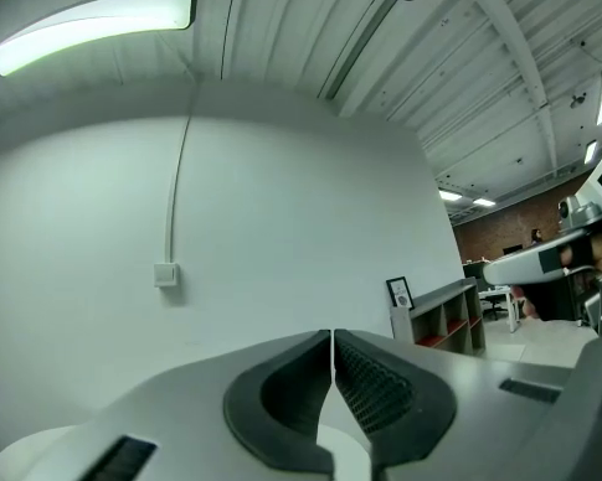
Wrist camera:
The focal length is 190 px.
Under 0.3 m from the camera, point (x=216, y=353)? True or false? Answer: false
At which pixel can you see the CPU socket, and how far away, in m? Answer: can't see any CPU socket
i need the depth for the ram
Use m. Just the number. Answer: no ram in view
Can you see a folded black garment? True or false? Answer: false
